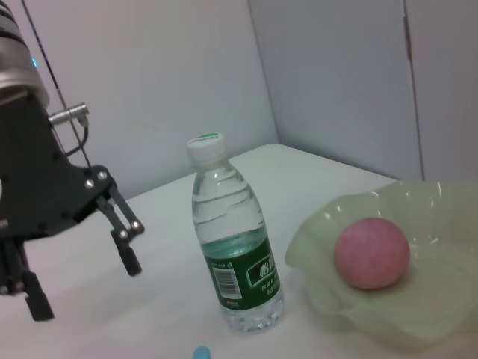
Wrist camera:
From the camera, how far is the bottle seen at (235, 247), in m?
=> Approximately 0.375 meters.
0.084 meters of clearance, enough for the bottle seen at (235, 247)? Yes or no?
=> Yes.
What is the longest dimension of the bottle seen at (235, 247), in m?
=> Roughly 0.182 meters at its longest.
